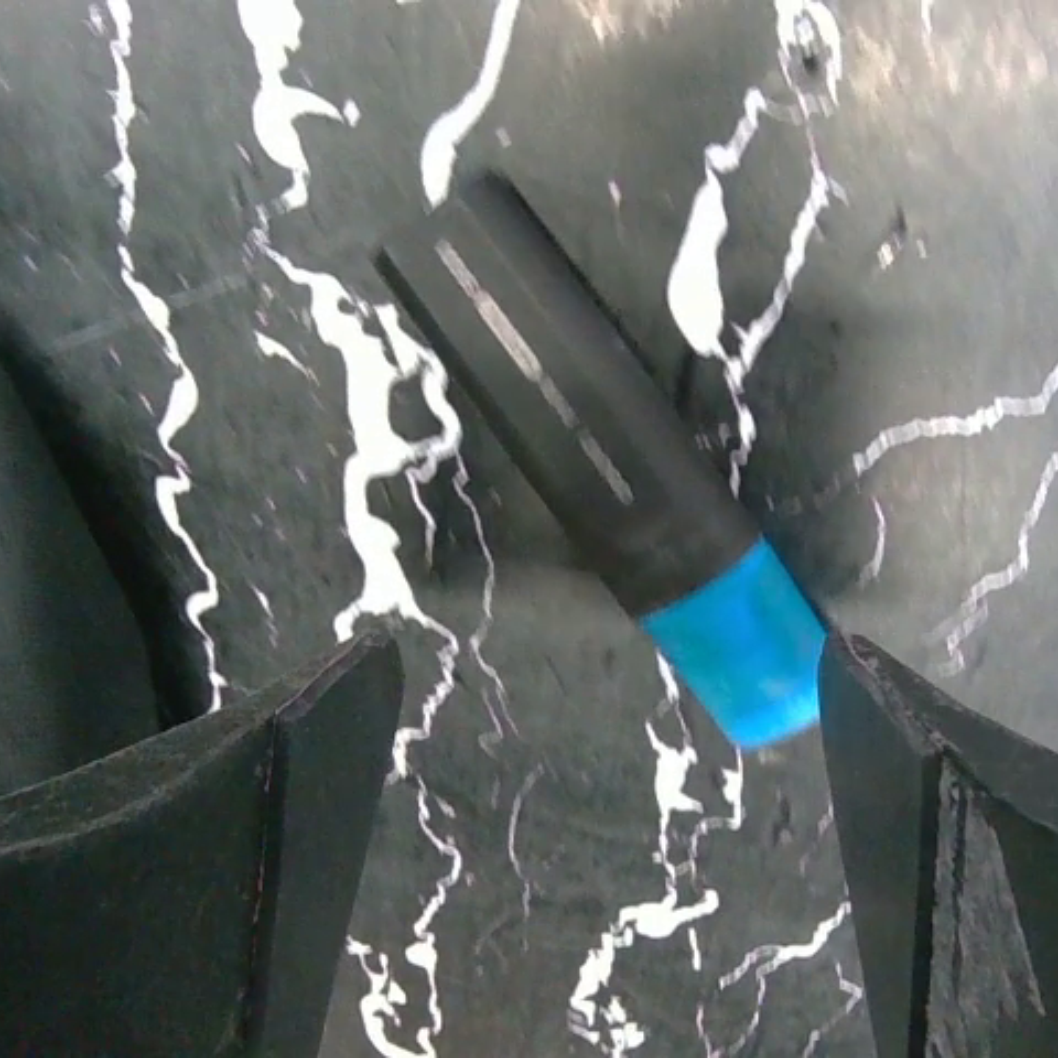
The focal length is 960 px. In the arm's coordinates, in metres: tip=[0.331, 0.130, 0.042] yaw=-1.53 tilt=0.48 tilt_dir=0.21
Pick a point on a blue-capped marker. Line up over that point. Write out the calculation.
Blue-capped marker: at (600, 472)
Spot straight below the gripper: (615, 602)
Offset right in the picture ~ -0.001 m
Offset up in the picture ~ 0.024 m
Picture right, in the arm's axes = (cos(yaw), sin(yaw)) = (cos(-1.53), sin(-1.53)) = (0.041, -0.999)
Picture up, in the arm's axes = (-sin(yaw), cos(yaw)) = (0.999, 0.041)
Move = offset right * picture right + offset up * picture up = -0.001 * (0.041, -0.999) + 0.024 * (0.999, 0.041) = (0.024, 0.002) m
New position = tip + move = (0.331, 0.130) + (0.024, 0.002) = (0.355, 0.132) m
Length of the move = sqrt(0.024**2 + 0.002**2) = 0.024 m
Lined up before the move (within 0.02 m)? 0.024 >= 0.02, so no
